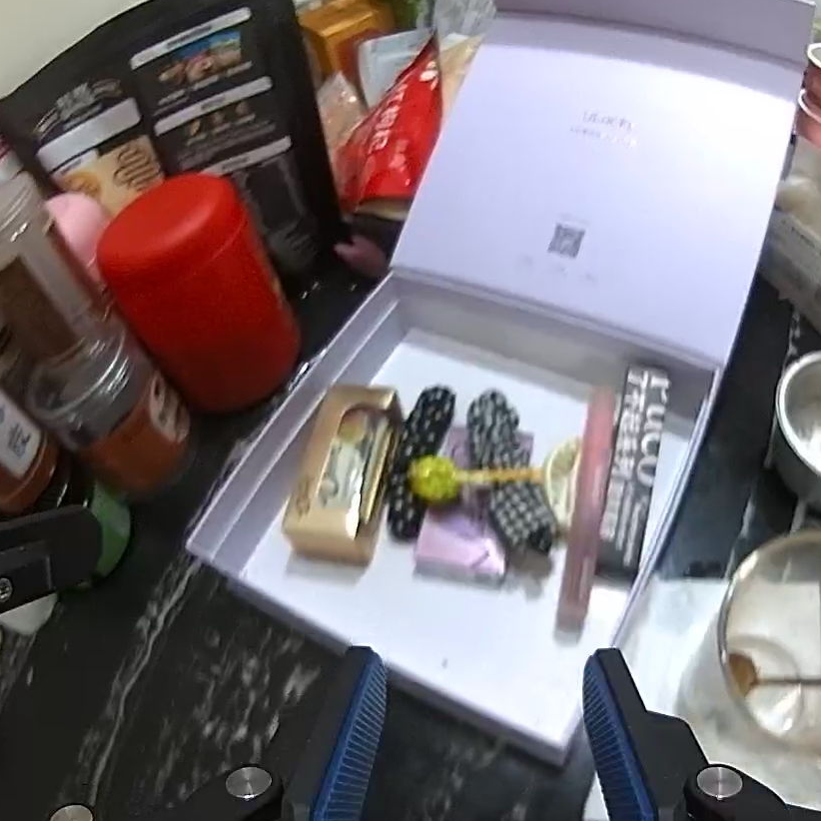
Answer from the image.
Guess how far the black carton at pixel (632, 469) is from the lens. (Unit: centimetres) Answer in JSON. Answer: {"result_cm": 32.5}
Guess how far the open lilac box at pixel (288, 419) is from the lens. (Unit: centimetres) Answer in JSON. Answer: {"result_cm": 35.1}
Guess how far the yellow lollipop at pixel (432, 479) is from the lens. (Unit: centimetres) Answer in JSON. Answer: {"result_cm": 32.4}
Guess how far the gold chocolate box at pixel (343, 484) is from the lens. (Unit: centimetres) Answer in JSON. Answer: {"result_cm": 33.1}
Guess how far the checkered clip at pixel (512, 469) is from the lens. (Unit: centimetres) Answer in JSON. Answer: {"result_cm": 31.9}
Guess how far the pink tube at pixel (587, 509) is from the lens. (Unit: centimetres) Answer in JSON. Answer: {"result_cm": 31.8}
